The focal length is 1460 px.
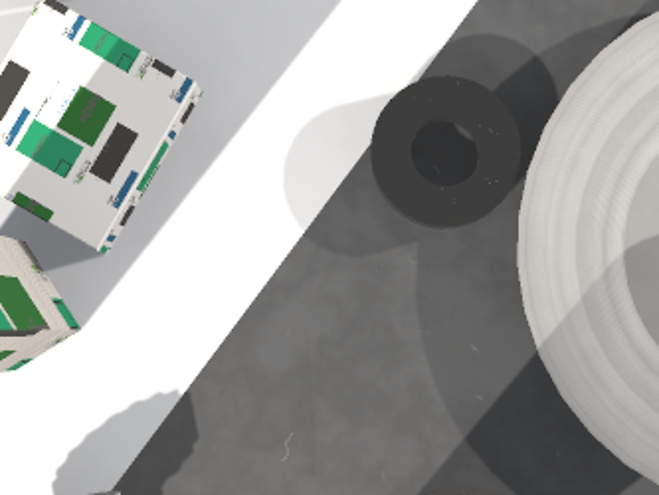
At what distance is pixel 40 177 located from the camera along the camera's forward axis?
2.161 feet

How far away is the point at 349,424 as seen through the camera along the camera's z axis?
2.224ft

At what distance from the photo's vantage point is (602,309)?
669 millimetres

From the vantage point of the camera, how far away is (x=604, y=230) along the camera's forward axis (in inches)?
26.50

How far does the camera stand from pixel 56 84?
0.661m

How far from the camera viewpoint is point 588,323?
666mm
